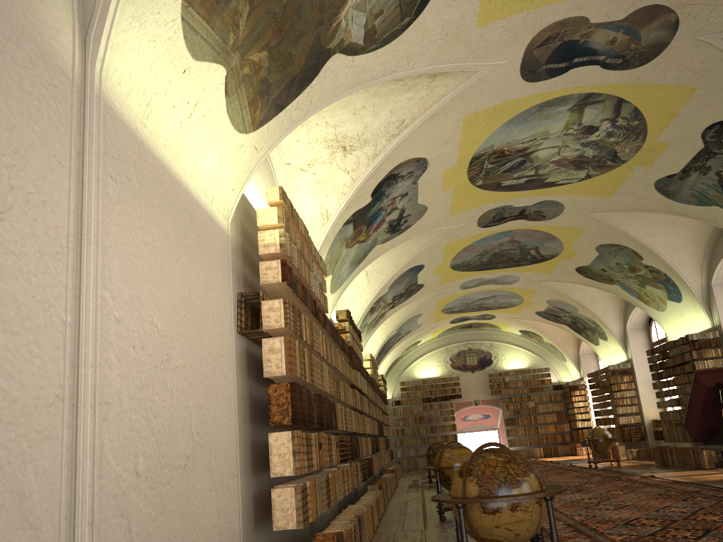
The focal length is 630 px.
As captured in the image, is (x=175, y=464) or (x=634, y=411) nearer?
(x=175, y=464)

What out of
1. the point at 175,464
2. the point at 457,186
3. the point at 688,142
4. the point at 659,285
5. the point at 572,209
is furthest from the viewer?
the point at 659,285

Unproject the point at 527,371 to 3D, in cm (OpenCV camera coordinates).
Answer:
(930, 495, 3514)

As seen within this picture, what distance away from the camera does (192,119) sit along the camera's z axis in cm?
587

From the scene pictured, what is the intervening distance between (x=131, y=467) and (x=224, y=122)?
3708 mm

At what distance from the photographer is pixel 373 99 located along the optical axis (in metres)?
10.1

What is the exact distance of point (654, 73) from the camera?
36.2 feet

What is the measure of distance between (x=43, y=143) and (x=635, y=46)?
9704 mm

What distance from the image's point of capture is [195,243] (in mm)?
6050

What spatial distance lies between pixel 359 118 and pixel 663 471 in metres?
14.6

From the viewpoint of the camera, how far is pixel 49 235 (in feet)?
12.0

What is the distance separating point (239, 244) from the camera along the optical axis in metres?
8.11

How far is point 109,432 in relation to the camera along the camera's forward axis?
155 inches

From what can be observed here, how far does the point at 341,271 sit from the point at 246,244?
5.91m

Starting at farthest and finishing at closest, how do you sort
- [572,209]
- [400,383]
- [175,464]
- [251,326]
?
[400,383] > [572,209] > [251,326] > [175,464]

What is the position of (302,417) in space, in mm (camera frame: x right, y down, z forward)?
(-718, 1632, 7626)

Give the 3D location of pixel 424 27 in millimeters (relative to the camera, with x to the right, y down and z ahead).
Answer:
(854, -3465, 8458)

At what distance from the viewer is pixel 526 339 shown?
119 ft

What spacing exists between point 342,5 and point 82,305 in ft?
15.8

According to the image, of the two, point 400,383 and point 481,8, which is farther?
point 400,383

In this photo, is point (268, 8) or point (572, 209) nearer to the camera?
point (268, 8)

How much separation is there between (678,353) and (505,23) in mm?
14173

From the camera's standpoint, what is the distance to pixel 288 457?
709 centimetres
